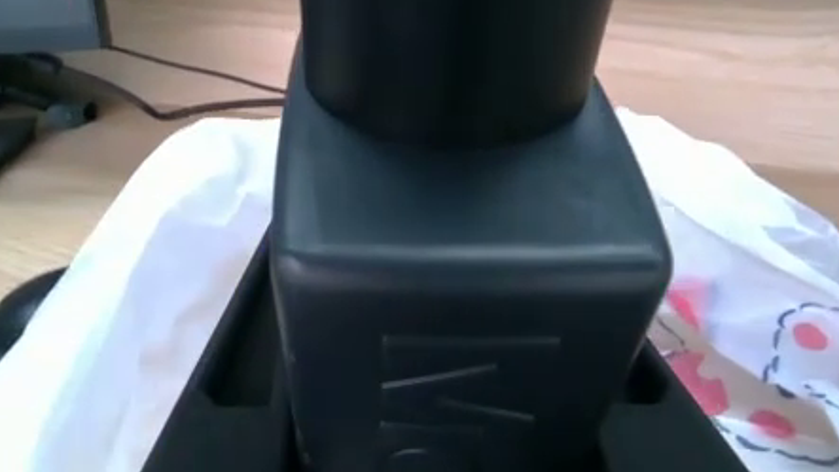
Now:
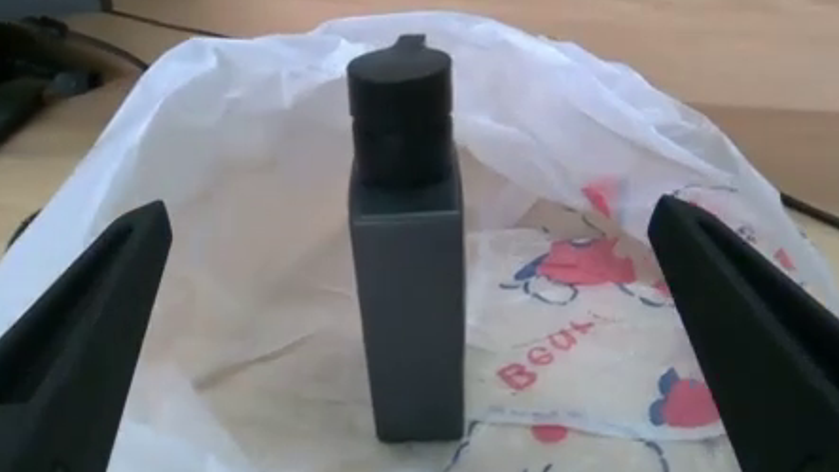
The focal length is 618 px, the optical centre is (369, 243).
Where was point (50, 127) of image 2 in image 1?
[41, 168]
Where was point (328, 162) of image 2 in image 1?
hidden
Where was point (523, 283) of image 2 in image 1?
hidden
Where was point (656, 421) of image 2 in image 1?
out of view
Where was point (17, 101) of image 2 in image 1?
[7, 136]
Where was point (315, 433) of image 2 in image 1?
out of view
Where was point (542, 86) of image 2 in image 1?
hidden
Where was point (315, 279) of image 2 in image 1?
hidden
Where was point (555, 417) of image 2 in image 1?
out of view
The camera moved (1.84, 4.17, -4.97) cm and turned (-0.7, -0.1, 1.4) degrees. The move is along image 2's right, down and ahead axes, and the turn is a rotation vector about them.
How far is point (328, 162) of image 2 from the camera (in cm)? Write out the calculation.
Same point in image 1: hidden, so can't triangulate
Depth by eye: about 31.2 cm
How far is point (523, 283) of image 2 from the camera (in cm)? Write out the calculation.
Same point in image 1: hidden, so can't triangulate
Depth by eye: about 31.1 cm
